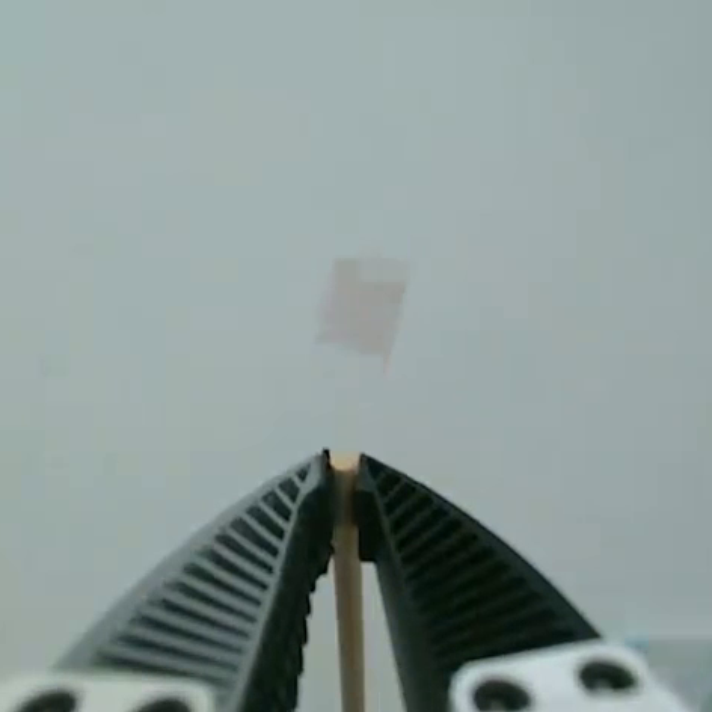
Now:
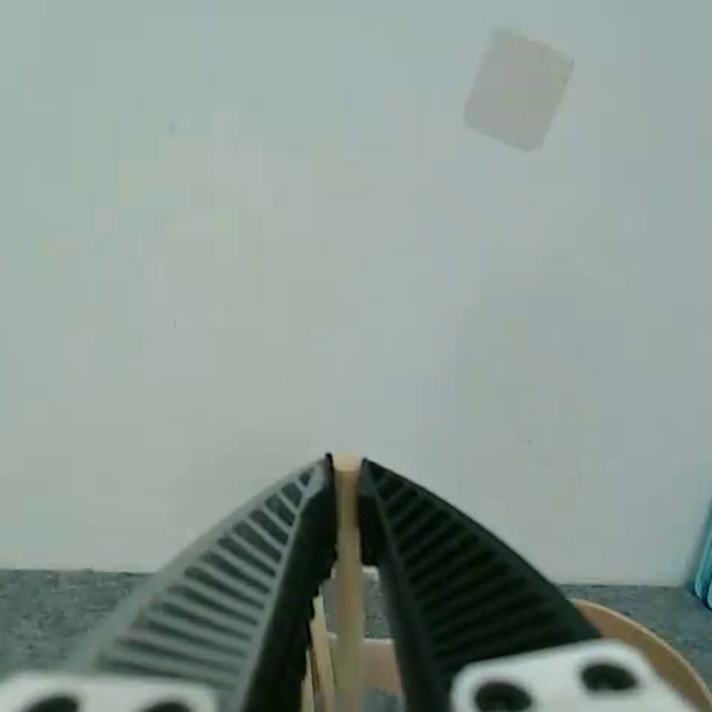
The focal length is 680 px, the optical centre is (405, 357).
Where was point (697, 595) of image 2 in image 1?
out of view
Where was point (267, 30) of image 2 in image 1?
[134, 286]
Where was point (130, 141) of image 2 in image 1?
out of view
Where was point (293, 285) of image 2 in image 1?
[155, 507]
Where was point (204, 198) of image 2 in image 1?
[68, 431]
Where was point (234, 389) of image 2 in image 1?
[91, 620]
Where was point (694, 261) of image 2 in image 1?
[524, 457]
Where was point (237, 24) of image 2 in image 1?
[106, 283]
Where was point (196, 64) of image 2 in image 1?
[66, 315]
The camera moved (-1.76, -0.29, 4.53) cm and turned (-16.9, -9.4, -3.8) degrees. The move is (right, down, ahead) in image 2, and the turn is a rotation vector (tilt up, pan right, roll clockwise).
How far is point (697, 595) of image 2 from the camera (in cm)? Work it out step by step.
In image 1: out of view, so can't triangulate
Depth ≈ 56.3 cm
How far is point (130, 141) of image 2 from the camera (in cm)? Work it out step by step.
In image 1: out of view, so can't triangulate
Depth ≈ 35.8 cm
